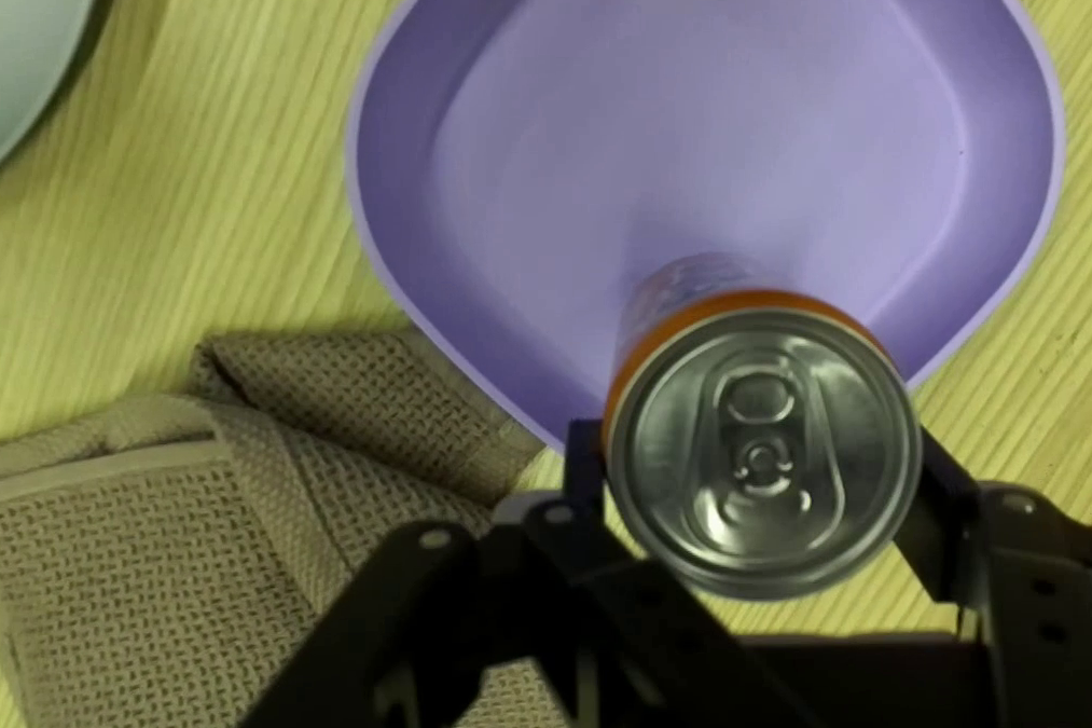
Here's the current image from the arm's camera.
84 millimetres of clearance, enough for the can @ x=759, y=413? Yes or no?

Yes.

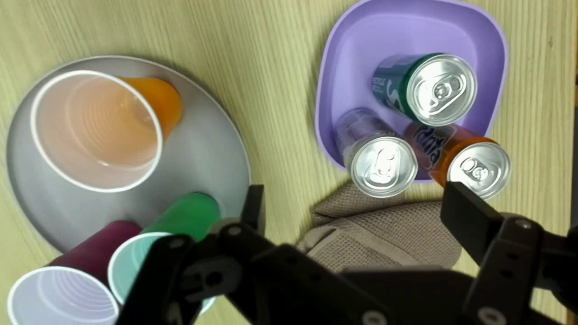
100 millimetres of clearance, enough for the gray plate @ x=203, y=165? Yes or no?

No.

